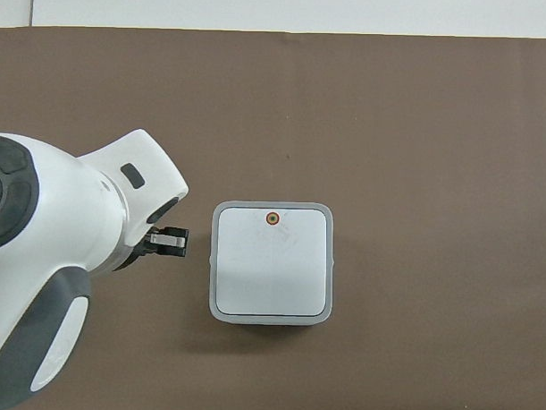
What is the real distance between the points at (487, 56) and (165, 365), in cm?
66.3
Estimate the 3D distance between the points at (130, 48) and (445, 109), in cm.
48.5
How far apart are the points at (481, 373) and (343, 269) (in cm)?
24.2
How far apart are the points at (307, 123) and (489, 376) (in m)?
0.450
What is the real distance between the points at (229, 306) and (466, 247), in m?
0.368
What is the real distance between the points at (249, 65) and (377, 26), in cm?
20.5
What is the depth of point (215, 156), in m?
0.901
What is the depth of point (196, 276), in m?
0.880
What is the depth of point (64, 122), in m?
0.902
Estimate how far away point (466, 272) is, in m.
0.885
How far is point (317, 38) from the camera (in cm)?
93.2
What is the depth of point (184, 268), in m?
0.883
